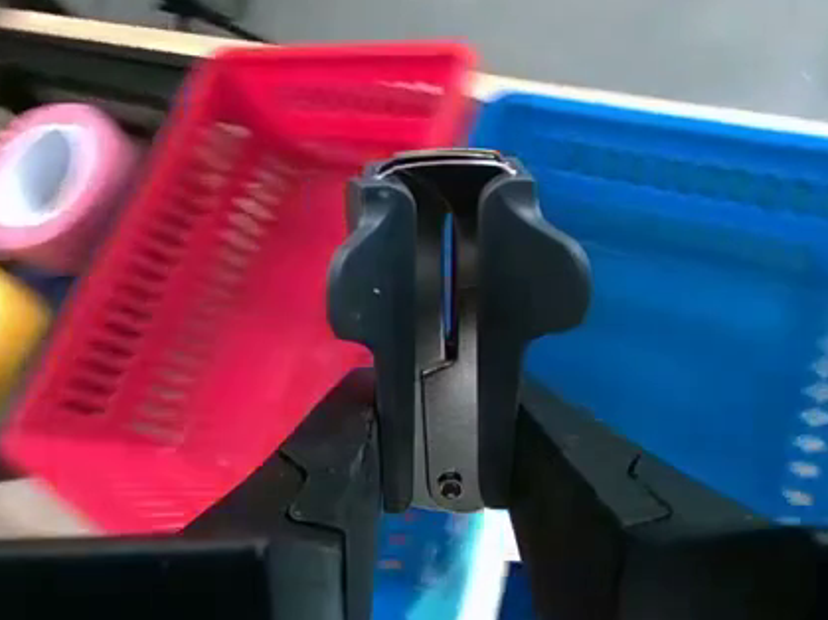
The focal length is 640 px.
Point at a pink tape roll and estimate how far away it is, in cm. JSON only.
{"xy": [50, 182], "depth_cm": 24.8}
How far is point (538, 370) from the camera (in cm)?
20.4
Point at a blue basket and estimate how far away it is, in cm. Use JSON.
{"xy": [775, 241], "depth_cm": 17.7}
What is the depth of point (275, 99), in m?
0.23
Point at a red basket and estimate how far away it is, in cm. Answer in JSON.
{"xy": [196, 360], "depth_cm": 24.0}
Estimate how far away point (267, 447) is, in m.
0.22
